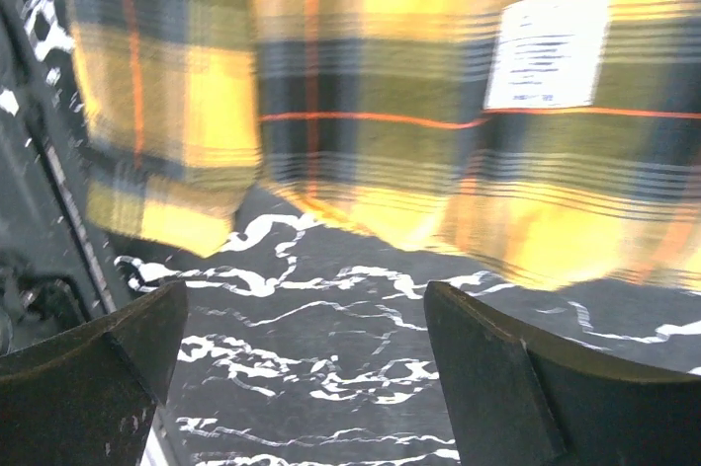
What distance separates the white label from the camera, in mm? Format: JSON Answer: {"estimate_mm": 187}
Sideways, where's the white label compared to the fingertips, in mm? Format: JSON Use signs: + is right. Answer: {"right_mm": 116}
